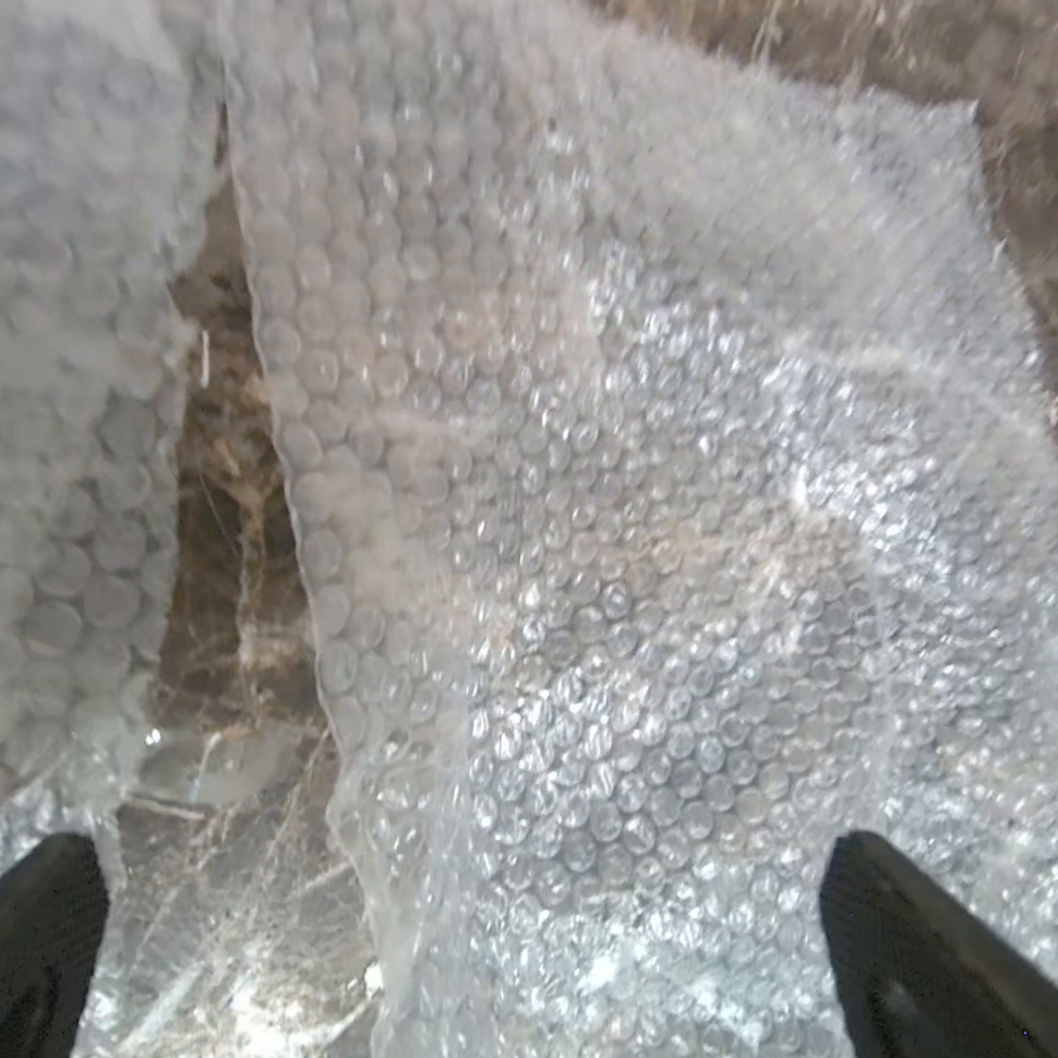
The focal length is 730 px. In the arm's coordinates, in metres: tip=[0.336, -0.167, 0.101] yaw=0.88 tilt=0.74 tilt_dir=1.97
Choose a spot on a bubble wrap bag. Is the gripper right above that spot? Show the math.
Bubble wrap bag: pixel (696, 567)
Spot straight below the gripper: (314, 747)
Offset right in the image ≈ 0.116 m
Offset up in the image ≈ 0.042 m
Image right, in the arm's axes = (cos(yaw), sin(yaw)) = (cos(0.88), sin(0.88)) = (0.637, 0.771)
Image up, in the arm's axes = (-sin(yaw), cos(yaw)) = (-0.771, 0.637)
Move = offset right * image right + offset up * image up = 0.116 * (0.637, 0.771) + 0.042 * (-0.771, 0.637) = (0.042, 0.116) m
Goal = tip + move = (0.336, -0.167) + (0.042, 0.116) = (0.378, -0.051) m
Length of the move = sqrt(0.042^2 + 0.116^2) = 0.123 m
Lined up (within 0.02 m)? 0.123 >= 0.02, so no
